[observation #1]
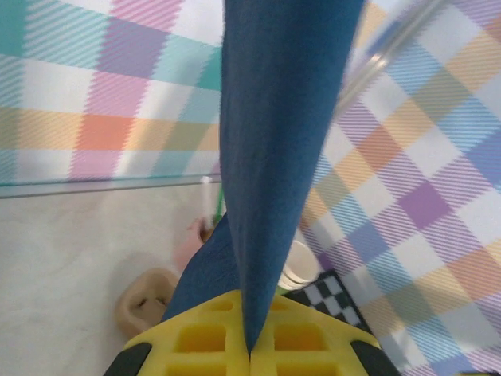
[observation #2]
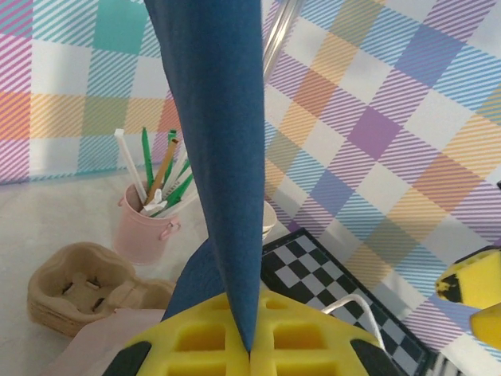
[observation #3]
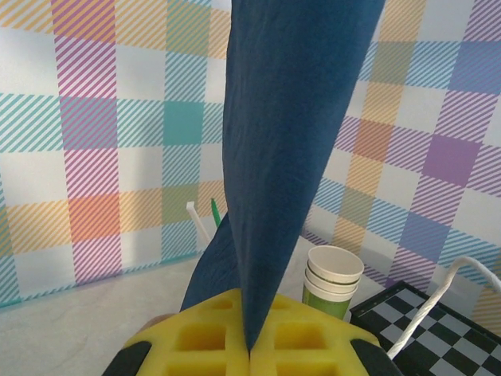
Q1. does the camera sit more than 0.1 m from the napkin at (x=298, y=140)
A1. no

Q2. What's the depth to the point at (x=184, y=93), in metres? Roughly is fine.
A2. That's 0.61 m.

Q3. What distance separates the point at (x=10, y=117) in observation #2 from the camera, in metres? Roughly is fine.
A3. About 0.50 m from the camera.

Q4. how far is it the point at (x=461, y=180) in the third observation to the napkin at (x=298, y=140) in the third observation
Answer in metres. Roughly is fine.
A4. Close to 0.70 m.

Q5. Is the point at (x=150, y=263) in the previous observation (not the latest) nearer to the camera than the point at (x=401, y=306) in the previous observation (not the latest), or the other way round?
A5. The nearer one is the point at (x=150, y=263) in the previous observation (not the latest).

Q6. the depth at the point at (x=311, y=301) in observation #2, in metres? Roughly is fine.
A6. That's 0.58 m.

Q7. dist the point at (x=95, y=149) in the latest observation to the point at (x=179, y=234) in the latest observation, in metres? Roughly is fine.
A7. Just about 0.27 m.

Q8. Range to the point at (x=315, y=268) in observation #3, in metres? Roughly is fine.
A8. 0.48 m or so.

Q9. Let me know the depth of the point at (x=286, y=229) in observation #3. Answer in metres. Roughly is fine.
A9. It's 0.06 m away.

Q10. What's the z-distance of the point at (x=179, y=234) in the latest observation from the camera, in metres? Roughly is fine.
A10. Roughly 0.72 m.

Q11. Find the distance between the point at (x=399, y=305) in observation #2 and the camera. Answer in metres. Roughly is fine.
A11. It's 0.72 m away.

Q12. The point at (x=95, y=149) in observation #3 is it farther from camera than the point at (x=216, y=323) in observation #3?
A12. yes

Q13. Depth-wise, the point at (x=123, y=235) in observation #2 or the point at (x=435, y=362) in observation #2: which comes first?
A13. It looks like the point at (x=123, y=235) in observation #2 is nearer.

